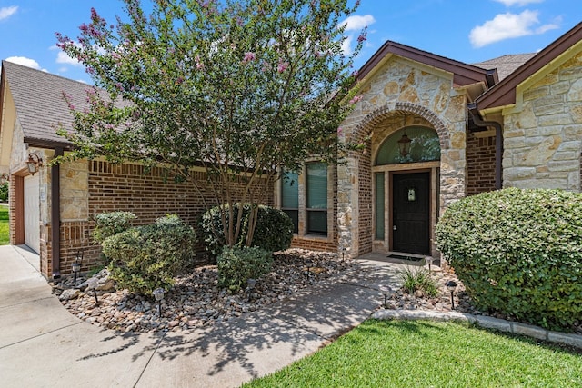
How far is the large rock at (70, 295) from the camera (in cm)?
482.8
